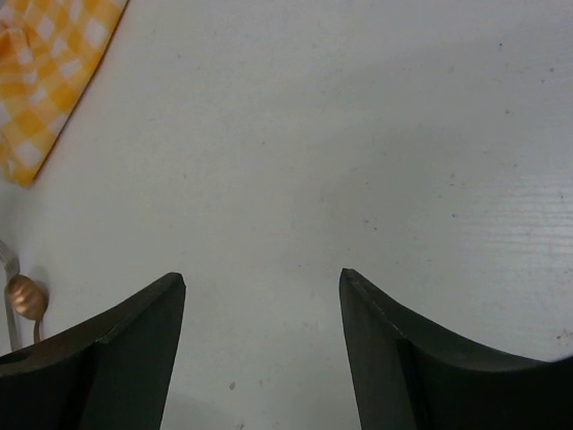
[INFO] pixel (x=345, y=162) depth: 10.5in
[INFO] pixel (x=112, y=101) camera depth: 16.7in
[INFO] the cloth at pixel (x=27, y=70) observed depth: 19.2in
[INFO] spatial distance pixel (x=345, y=162) to pixel (x=462, y=279): 4.0in
[INFO] pixel (x=367, y=287) z distance from camera: 4.8in
[INFO] pixel (x=337, y=339) camera range: 9.7in
[INFO] front-most of pixel (x=366, y=11), pixel (x=462, y=279): pixel (x=462, y=279)
